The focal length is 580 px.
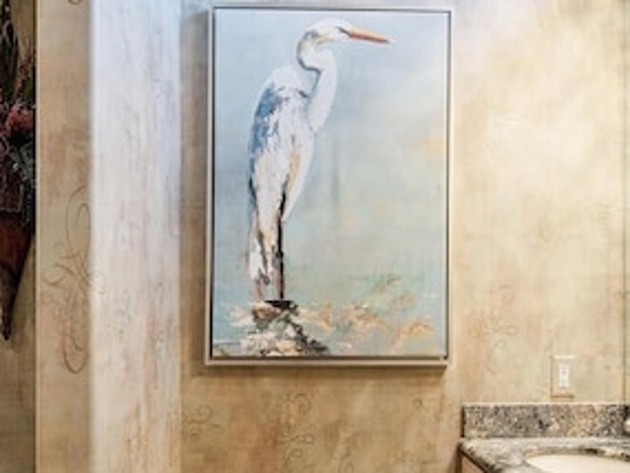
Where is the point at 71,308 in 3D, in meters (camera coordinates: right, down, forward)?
(-0.43, 0.13, 1.00)

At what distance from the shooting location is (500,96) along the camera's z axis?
1.91 m

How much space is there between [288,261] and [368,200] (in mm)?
311

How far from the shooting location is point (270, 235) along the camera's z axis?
1.79 meters

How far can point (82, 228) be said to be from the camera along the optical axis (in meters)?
1.03

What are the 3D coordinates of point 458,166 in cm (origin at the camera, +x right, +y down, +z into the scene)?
(45, -21, 187)

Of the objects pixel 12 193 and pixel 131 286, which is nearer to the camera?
pixel 131 286

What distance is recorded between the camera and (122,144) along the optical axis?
4.04ft

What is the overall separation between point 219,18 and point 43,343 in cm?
123

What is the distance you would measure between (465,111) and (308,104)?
499mm

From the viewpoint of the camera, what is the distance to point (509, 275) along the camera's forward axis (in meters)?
1.83

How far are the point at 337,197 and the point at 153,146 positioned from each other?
22.7 inches

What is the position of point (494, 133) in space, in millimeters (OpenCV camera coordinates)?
(568, -310, 1890)

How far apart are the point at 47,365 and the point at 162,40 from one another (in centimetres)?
99

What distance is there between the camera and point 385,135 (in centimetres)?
184

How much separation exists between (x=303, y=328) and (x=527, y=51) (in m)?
1.13

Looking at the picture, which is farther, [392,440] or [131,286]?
[392,440]

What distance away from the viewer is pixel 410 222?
1.81 meters

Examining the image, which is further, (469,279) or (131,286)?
(469,279)

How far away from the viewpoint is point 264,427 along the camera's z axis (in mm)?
1732

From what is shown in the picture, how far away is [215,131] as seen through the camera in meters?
1.83
